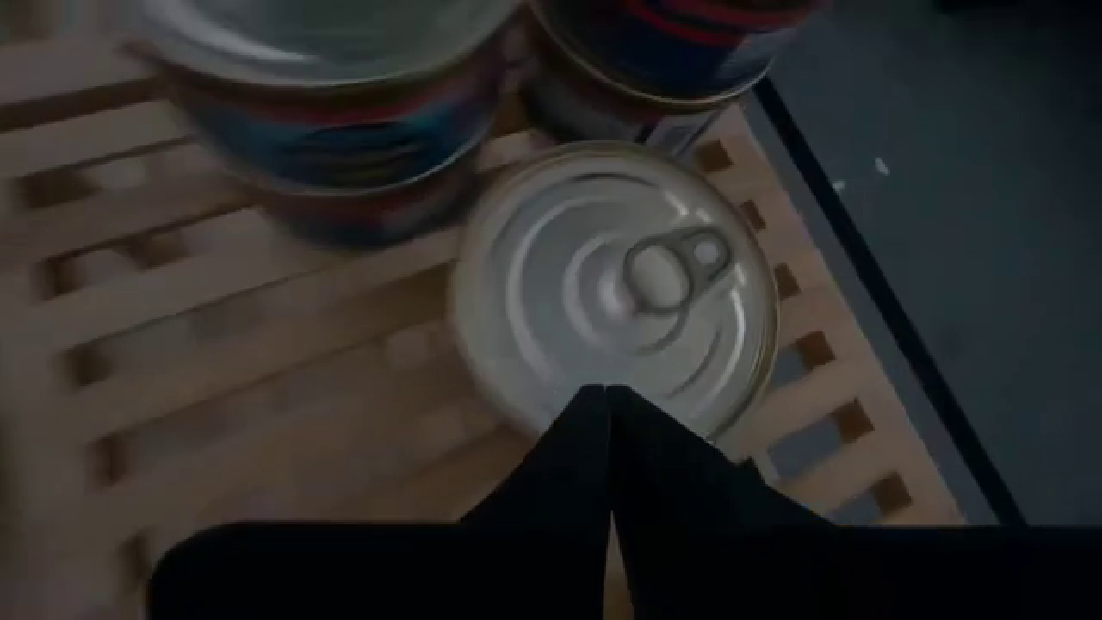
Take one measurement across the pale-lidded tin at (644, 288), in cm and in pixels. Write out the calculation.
Physical size ≈ 8.3 cm
Edge pixels: (453, 283), (775, 292)
Apparent size = √((775 − 453)² + (292 − 283)²) = 322 px
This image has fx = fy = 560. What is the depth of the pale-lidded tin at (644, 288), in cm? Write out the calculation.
Distance from the camera = focal length × physical size ÷ apparent size = 560 × 8.3 ÷ 322 = 14.4 cm
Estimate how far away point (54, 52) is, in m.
0.173
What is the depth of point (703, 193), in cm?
15.0
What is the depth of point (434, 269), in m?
0.178
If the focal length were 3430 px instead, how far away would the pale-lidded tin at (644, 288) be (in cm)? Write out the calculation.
Distance from the camera = focal length × physical size ÷ apparent size = 3430 × 8.3 ÷ 322 = 88.4 cm
